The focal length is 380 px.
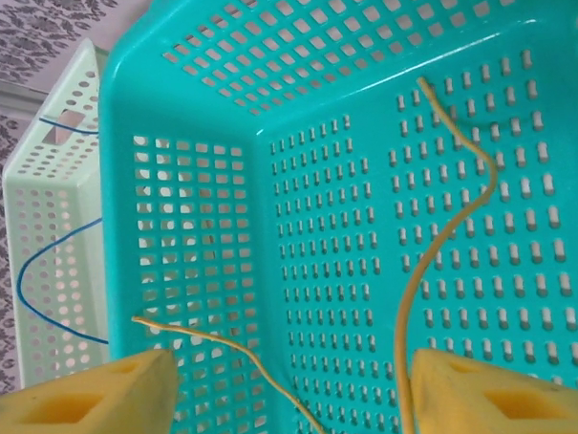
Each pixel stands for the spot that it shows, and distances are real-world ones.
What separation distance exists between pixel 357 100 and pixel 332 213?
0.07 metres

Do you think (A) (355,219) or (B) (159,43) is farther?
(A) (355,219)

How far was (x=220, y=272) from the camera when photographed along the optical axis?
9.97 inches

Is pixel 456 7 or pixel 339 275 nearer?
pixel 456 7

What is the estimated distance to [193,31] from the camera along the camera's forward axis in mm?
196

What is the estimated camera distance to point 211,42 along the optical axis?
0.20 metres

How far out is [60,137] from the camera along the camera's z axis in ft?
1.30

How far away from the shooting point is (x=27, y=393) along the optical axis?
0.07m

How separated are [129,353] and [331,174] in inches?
6.33

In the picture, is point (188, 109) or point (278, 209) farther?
point (278, 209)

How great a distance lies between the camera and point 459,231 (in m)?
0.19

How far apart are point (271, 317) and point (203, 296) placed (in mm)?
55

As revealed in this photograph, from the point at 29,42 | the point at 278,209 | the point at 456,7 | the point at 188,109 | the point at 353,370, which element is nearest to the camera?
the point at 456,7

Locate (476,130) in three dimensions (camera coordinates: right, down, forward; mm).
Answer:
(95, -44, 190)

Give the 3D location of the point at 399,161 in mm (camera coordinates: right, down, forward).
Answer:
(63, -32, 214)

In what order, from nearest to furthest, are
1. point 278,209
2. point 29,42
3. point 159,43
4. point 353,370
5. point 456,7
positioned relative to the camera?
point 456,7
point 159,43
point 353,370
point 278,209
point 29,42

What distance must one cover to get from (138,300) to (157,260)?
26mm

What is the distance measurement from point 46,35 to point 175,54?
31.7 cm

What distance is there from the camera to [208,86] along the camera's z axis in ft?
0.79

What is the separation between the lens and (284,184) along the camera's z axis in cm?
26.9

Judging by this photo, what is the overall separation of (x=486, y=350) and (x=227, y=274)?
6.32 inches

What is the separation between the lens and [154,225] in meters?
0.23

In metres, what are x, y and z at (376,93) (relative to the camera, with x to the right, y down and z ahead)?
(0.052, -0.073, 0.224)
